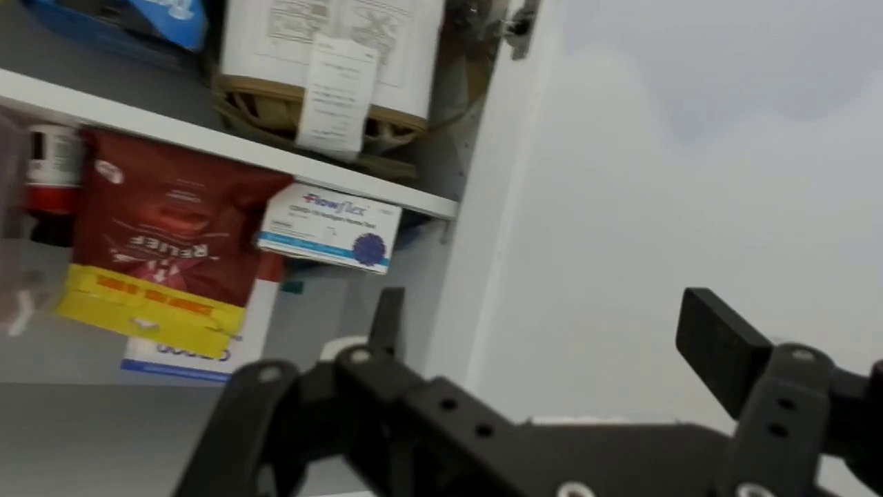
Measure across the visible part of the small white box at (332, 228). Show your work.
Physical size: about 11.4 cm
Edge pixels: (265, 212), (394, 243)
Apparent size = sqrt((394 - 265)^2 + (243 - 212)^2) = 133 px
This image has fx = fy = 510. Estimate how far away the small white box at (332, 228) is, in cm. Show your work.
Distance = focal length * physical size / apparent size = 510 * 11.4 / 133 = 43.7 cm
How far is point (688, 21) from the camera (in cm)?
31.5
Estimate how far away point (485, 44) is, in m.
0.485
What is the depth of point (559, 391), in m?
0.351
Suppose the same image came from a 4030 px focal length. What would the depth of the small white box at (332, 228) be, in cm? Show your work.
Distance = focal length * physical size / apparent size = 4030 * 11.4 / 133 = 345.4 cm
